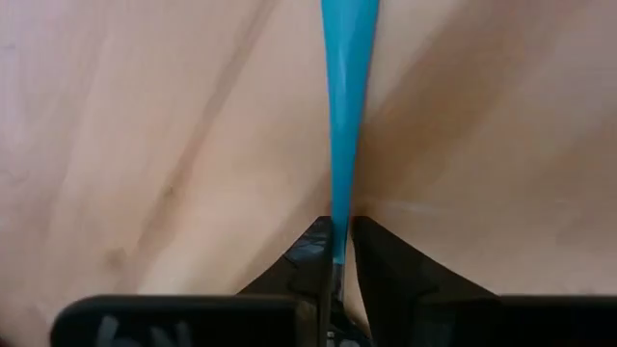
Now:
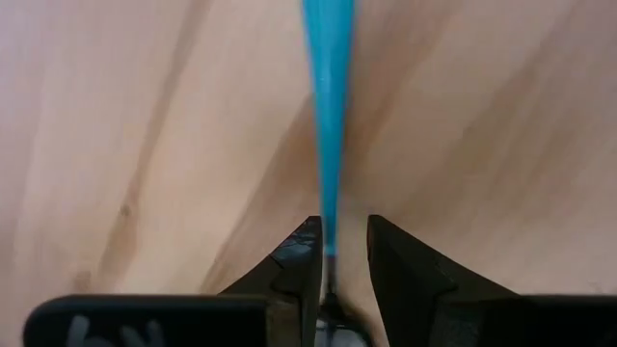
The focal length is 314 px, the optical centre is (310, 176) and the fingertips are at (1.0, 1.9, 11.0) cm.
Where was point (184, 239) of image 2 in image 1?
[225, 227]
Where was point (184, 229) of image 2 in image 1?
[227, 218]
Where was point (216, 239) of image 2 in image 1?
[258, 231]
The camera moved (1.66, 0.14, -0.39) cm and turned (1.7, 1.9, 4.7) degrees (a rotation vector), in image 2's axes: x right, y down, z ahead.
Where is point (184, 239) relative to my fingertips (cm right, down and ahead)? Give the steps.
In image 1: (225, 227)
Lens distortion: small
Without the rotation = (225, 227) rotated by (-1.7, -1.9, -4.7) degrees = (218, 244)
Shift in x = 218 - 184 = 34 px
Pixels from centre = 218 - 310 = -92 px
Depth = (focal length * move right - pixels from centre * move ahead) / shift = (314 * 1.66 - (-92) * (-0.39)) / 34 = (521.24 - 35.88) / 34 = 485.36 / 34 = 14.3 cm
Right of the camera = (x - centre x) * depth / focal length = (184 - 310) * 14.3 / 314 = -5.7 cm
Down from the camera = (y - centre y) * depth / focal length = (239 - 176) * 14.3 / 314 = 2.9 cm
Offset = (right, down, depth) - fingertips = (-5.7, 2.9, 14.3) - (1.0, 1.9, 11.0) = (-6.7, 1.0, 3.3) cm
Is that point where the fingertips would close? no
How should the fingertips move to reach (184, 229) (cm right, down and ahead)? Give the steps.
In image 1: (227, 218)
Lens distortion: small
Without the rotation = (227, 218) rotated by (-1.7, -1.9, -4.7) degrees = (220, 235)
Shift in x = 220 - 184 = 36 px
Pixels from centre = 220 - 310 = -90 px
Depth = (focal length * move right - pixels from centre * move ahead) / shift = (314 * 1.66 - (-90) * (-0.39)) / 36 = (521.24 - 35.1) / 36 = 486.14 / 36 = 13.5 cm
Right of the camera = (x - centre x) * depth / focal length = (184 - 310) * 13.5 / 314 = -5.4 cm
Down from the camera = (y - centre y) * depth / focal length = (229 - 176) * 13.5 / 314 = 2.3 cm
Offset = (right, down, depth) - fingertips = (-5.4, 2.3, 13.5) - (1.0, 1.9, 11.0) = (-6.4, 0.4, 2.5) cm
Is that point where the fingertips would close? no
